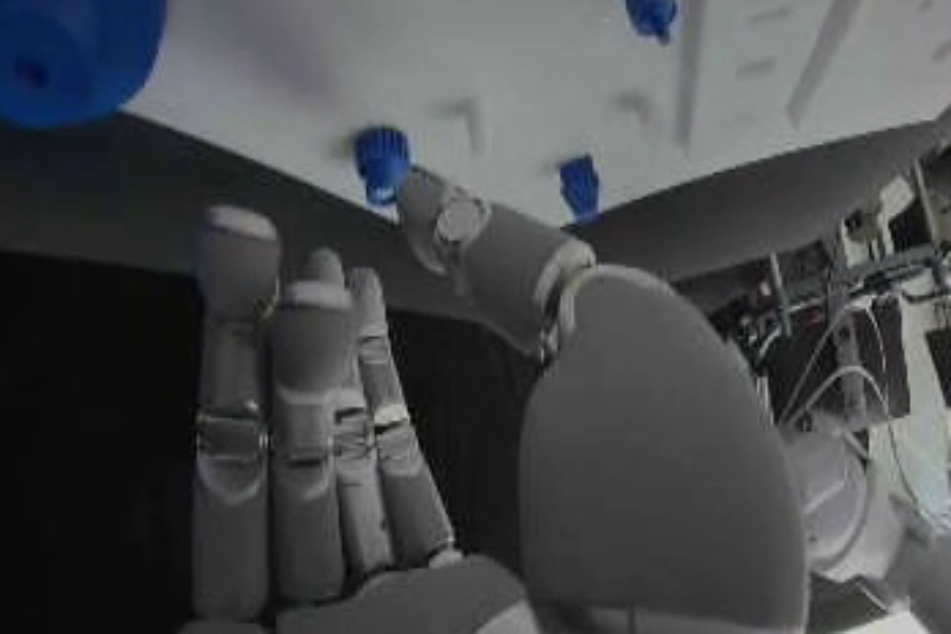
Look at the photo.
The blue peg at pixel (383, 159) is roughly 22 mm across.
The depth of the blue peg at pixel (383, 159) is 130 mm.
